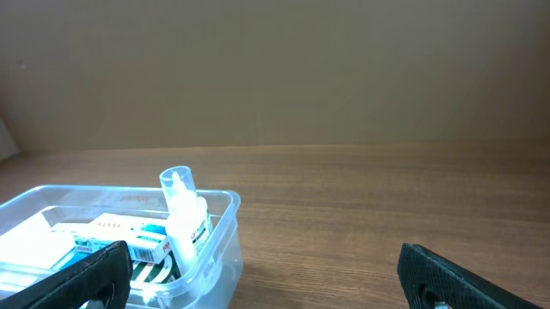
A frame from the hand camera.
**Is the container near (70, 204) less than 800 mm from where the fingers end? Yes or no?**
Yes

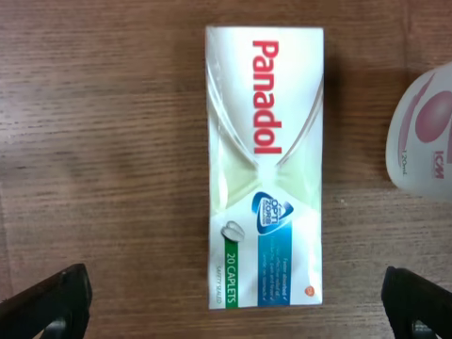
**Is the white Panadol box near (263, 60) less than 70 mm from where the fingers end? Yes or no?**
No

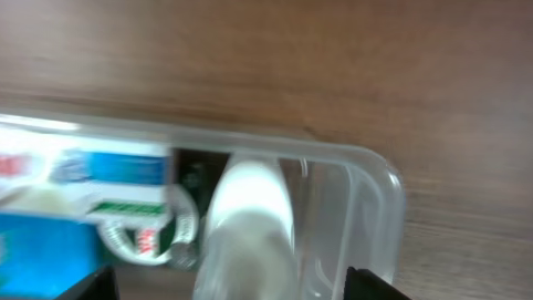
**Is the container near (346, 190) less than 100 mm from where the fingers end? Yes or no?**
No

